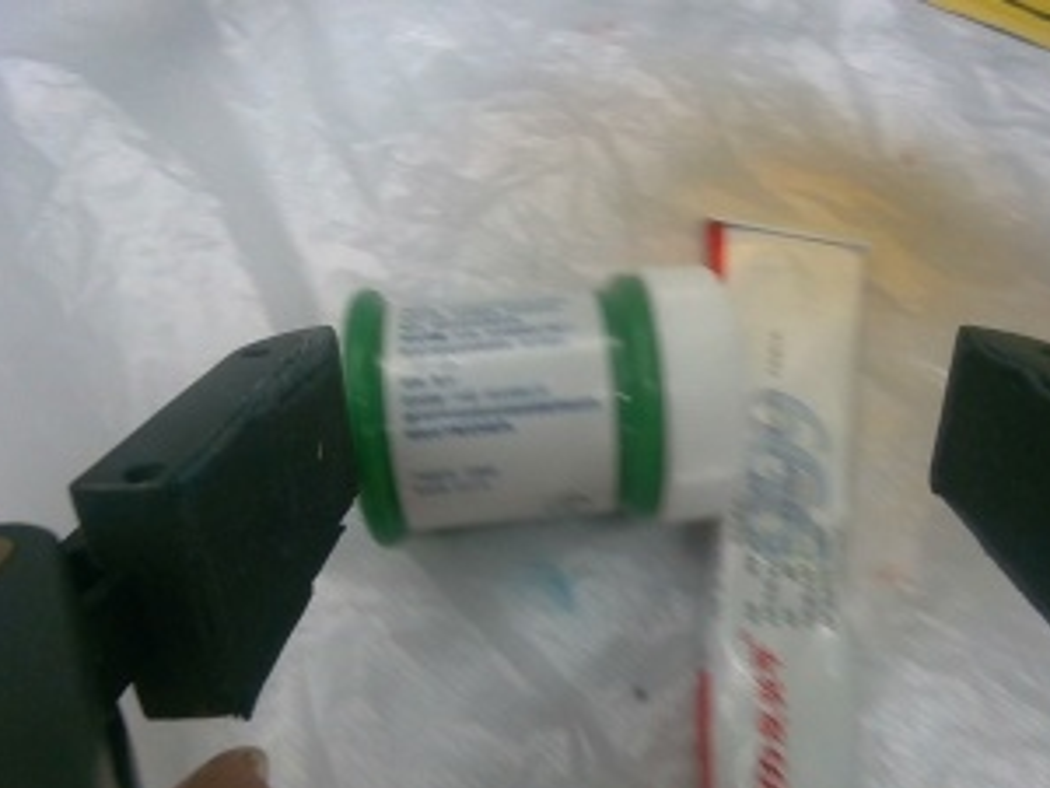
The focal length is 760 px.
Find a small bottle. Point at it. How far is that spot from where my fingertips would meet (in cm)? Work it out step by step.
Where the fingertips would meet: pixel (640, 388), depth ≈ 10.8 cm
Small bottle: pixel (547, 404), depth ≈ 10.6 cm
Forward = object depth − fingertip depth = 10.6 − 10.8 = -0.2 cm
Right of the fingertips ≈ -1.3 cm
Down from the fingertips ≈ 0.2 cm
Total distance = √(forward² + right² + down²) = √((-0.2)² + (-1.3)² + 0.2²) = 1.3 cm
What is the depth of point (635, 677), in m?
0.123
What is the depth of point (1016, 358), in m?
0.091
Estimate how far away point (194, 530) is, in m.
0.065
